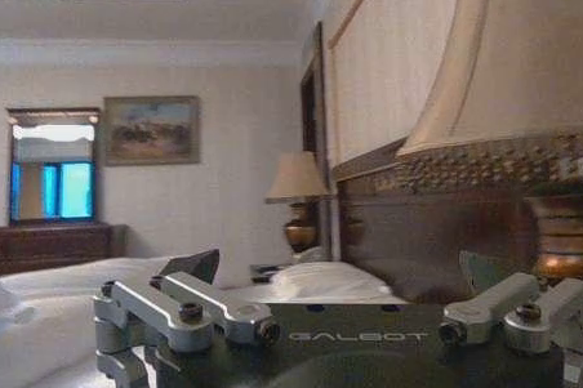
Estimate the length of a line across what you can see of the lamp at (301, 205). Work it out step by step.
True size ≈ 56.5 cm
Endpoints: (280, 156), (315, 238)
Apparent size = √((315 - 280)² + (238 - 156)²) = 89 px
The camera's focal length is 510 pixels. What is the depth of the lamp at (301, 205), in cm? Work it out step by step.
Distance = focal length · true size / apparent size = 510 · 56.5 / 89 = 323.8 cm
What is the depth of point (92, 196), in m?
4.207
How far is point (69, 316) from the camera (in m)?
1.385
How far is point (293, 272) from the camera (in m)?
2.277
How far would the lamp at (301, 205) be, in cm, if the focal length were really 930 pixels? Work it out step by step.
Distance = focal length · true size / apparent size = 930 · 56.5 / 89 = 590.4 cm
